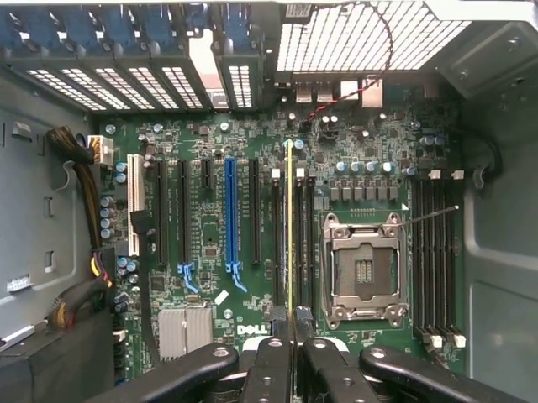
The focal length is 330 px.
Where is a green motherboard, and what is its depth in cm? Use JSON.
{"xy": [361, 163], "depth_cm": 29.6}
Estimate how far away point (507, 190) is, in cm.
25.3
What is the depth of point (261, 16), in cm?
17.5
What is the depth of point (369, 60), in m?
0.24
